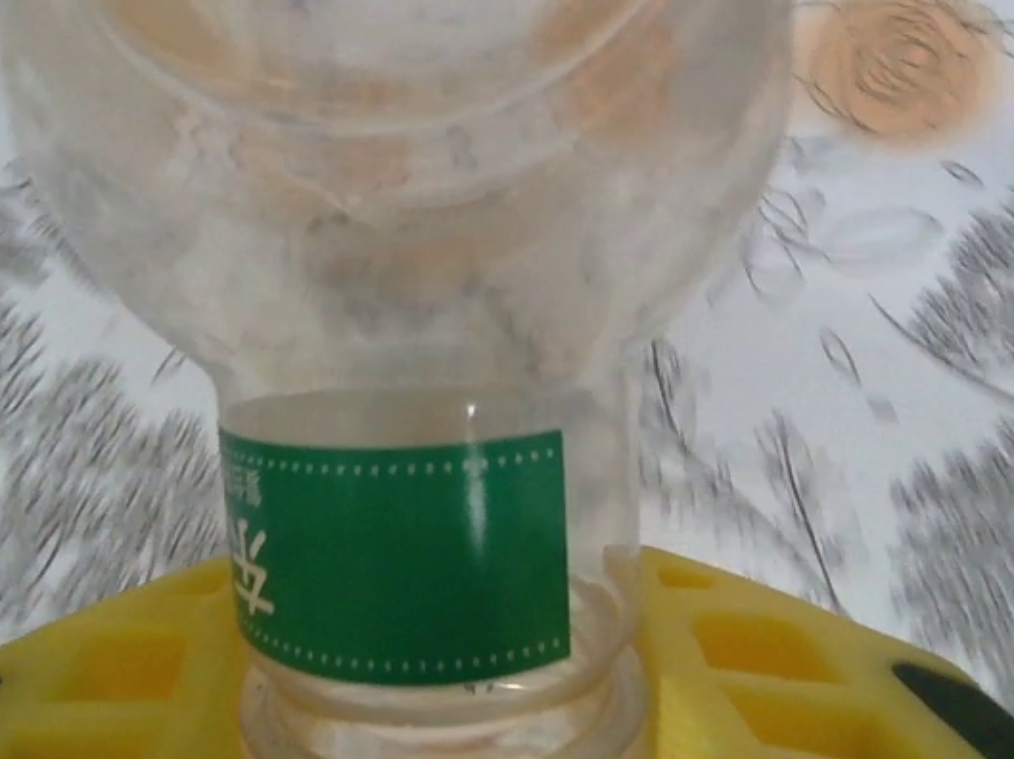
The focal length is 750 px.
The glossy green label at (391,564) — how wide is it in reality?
2 centimetres
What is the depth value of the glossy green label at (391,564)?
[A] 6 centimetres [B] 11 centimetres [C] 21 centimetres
[A] 6 centimetres
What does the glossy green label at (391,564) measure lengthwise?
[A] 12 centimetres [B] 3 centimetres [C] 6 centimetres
[B] 3 centimetres
